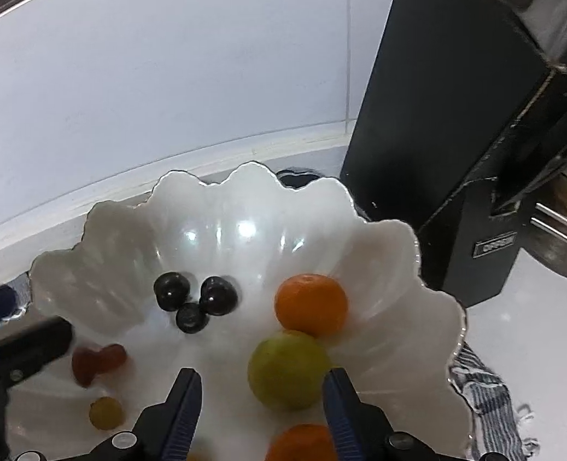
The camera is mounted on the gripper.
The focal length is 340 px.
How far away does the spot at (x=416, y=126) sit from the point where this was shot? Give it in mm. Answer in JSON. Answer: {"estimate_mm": 181}
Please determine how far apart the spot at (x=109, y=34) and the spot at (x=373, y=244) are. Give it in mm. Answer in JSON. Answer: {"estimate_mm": 244}
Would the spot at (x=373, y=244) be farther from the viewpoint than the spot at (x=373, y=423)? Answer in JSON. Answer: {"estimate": true}
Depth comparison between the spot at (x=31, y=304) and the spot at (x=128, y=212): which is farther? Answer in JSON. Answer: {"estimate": "spot at (x=128, y=212)"}
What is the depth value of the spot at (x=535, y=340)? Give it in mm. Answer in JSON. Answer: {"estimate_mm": 209}
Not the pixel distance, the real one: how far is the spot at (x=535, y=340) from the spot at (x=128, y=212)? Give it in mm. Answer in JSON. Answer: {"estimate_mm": 342}
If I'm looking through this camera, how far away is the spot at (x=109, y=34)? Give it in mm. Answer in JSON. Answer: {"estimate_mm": 198}
